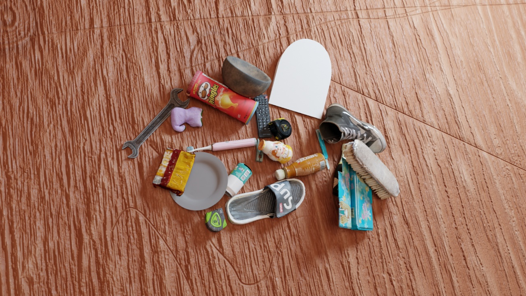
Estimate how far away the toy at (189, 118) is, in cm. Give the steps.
Edges: (170, 117), (202, 117)
True size across the view ≈ 9.7 cm
Apparent size = 202 − 170 = 32 px
Focal length ≈ 380 px
Distance = focal length × true size ÷ apparent size = 380 × 9.7 ÷ 32 = 115.2 cm
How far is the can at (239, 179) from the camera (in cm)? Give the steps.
Edges: (247, 166), (225, 193)
True size across the view ≈ 10.7 cm
Apparent size = √((247 − 225)² + (193 − 166)²) = 35 px
Distance = focal length × true size ÷ apparent size = 380 × 10.7 ÷ 35 = 116.2 cm
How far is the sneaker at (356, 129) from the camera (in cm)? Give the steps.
Edges: (324, 118), (385, 148)
True size across the view ≈ 22.4 cm
Apparent size = √((385 − 324)² + (148 − 118)²) = 68 px
Distance = focal length × true size ÷ apparent size = 380 × 22.4 ÷ 68 = 125.2 cm
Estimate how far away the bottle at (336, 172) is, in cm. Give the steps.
Edges: (342, 145), (333, 194)
True size across the view ≈ 16.8 cm
Apparent size = √((342 − 333)² + (194 − 145)²) = 50 px
Distance = focal length × true size ÷ apparent size = 380 × 16.8 ÷ 50 = 127.7 cm
